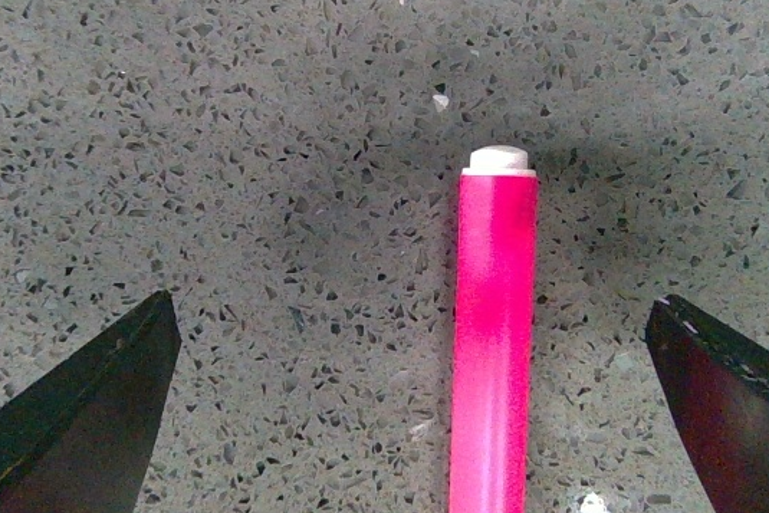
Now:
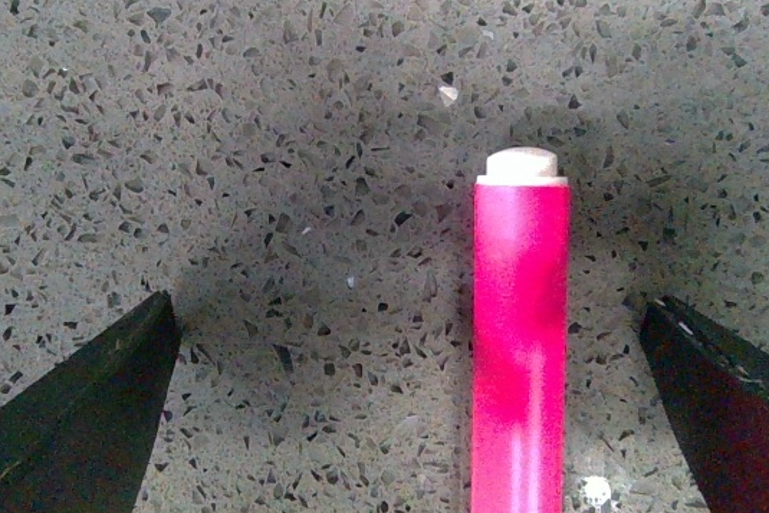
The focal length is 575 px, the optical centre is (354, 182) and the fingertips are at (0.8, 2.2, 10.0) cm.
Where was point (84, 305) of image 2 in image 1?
[131, 269]
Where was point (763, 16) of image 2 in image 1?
[703, 43]
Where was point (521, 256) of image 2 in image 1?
[496, 233]
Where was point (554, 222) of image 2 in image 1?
[523, 205]
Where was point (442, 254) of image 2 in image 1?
[432, 234]
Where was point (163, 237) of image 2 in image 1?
[199, 214]
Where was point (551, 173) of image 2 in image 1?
[522, 166]
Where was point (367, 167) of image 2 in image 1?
[371, 160]
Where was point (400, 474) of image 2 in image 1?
[392, 420]
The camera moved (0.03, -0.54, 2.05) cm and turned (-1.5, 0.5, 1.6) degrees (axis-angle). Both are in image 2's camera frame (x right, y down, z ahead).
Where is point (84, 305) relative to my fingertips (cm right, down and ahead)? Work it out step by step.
In image 1: (131, 269)
Lens distortion: small
Corrected for the turn = (131, 269) rotated by (1.5, -0.5, -1.6) degrees = (128, 260)
Disparity in y = 260 - 305 = -45 px
Pixels from centre = 260 - 182 = 78 px
Depth = (focal length · move down - pixels from centre · move ahead) / disparity = (575 · (-0.54) - 78 · 2.05) / (-45) = (-310.5 - 159.9) / (-45) = -470.4 / (-45) = 10.5 cm
Right of the camera = (x - centre x) · depth / focal length = (84 - 354) · 10.5 / 575 = -4.9 cm
Down from the camera = (y - centre y) · depth / focal length = (305 - 182) · 10.5 / 575 = 2.2 cm
From the fingertips = (right, down, depth) - fingertips = (-4.9, 2.2, 10.5) - (0.8, 2.2, 10.0) = (-5.7, 0.0, 0.5) cm
Is that point where the fingertips would close? no
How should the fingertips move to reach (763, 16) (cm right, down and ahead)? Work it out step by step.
In image 1: (703, 43)
Lens distortion: small
Corrected for the turn = (703, 43) rotated by (1.5, -0.5, -1.6) degrees = (694, 18)
Disparity in x = 694 - 763 = -69 px
Pixels from centre = 694 - 354 = 340 px
Depth = (focal length · move right - pixels from centre · move ahead) / disparity = (575 · 0.03 - 340 · 2.05) / (-69) = (17.25 - 697) / (-69) = -679.75 / (-69) = 9.9 cm
Right of the camera = (x - centre x) · depth / focal length = (763 - 354) · 9.9 / 575 = 7.0 cm
Down from the camera = (y - centre y) · depth / focal length = (16 - 182) · 9.9 / 575 = -2.9 cm
From the fingertips = (right, down, depth) - fingertips = (7.0, -2.9, 9.9) - (0.8, 2.2, 10.0) = (6.2, -5.1, -0.1) cm
Is that point where the fingertips would close? no
